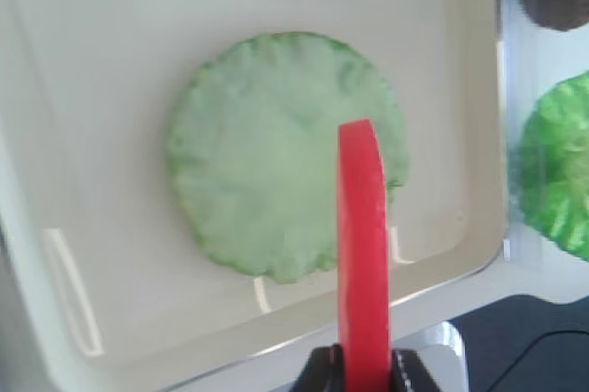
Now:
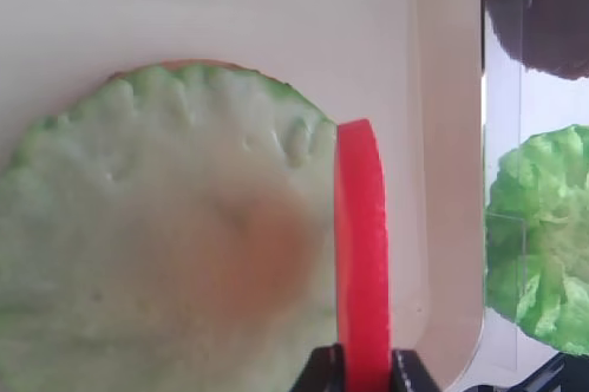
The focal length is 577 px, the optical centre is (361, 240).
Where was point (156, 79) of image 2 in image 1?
[262, 40]
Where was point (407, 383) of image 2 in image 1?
on the gripper
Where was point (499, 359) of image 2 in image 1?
[545, 274]
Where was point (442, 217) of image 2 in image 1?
[475, 145]
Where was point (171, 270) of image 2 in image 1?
[271, 152]
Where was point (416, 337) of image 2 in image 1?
[459, 239]
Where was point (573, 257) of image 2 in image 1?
out of view
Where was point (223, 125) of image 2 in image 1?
[300, 67]
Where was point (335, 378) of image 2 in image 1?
on the gripper
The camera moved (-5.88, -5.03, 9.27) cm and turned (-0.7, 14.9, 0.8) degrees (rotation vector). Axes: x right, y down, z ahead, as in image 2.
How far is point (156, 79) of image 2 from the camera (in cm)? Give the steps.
In image 1: (262, 40)
Lens distortion: small
With the camera's turn undone = (262, 40) rotated by (0.7, -14.9, -0.8) degrees = (92, 17)
Parallax in x = 92 − 156 = -64 px
Pixels from centre = 92 − 361 = -269 px
Depth = (focal length × move right − pixels from centre × move ahead) ÷ parallax = (577 × (-5.88) − (-269) × 9.27) ÷ (-64) = (-3392.76 − (-2493.63)) ÷ (-64) = -899.13 ÷ (-64) = 14.0 cm
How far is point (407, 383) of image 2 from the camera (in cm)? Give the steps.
In image 1: it moves with the camera, so can't triangulate
Depth ≈ 9.9 cm
